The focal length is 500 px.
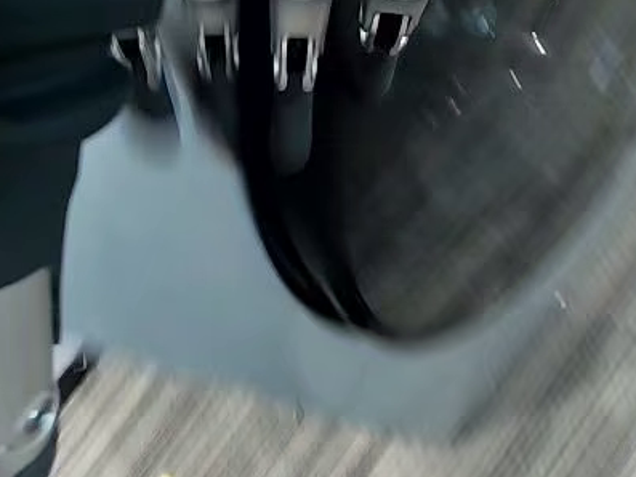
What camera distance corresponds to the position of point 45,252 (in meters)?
0.061

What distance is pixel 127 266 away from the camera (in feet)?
0.739

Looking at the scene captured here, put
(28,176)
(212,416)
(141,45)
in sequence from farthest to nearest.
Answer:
(212,416) > (141,45) > (28,176)

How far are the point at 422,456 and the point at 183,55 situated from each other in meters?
0.588

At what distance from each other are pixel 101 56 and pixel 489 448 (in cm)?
65.1

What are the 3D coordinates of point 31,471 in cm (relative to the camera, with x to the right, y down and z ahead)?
(-4.4, 3.6, 7.6)

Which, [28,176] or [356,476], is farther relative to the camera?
[356,476]

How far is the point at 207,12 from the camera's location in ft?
0.439

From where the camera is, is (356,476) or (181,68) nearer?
(181,68)

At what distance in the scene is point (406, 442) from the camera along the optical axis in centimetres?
65.2

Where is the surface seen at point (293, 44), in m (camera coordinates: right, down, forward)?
(-0.008, -0.058, 0.149)

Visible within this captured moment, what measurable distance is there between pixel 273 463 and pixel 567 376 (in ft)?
1.249

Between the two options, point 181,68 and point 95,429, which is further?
point 95,429

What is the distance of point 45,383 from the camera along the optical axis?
71 mm

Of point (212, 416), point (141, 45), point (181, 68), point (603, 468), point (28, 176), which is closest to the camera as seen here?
point (28, 176)

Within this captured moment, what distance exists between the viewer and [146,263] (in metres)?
0.230

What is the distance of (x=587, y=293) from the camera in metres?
0.627

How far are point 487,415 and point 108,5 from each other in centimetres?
65.3

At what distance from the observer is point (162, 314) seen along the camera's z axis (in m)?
0.246

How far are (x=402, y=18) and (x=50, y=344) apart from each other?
115 millimetres

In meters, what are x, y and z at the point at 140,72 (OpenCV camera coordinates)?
(-0.059, -0.055, 0.161)

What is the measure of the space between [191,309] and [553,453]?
0.495 meters

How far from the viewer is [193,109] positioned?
7.84 inches
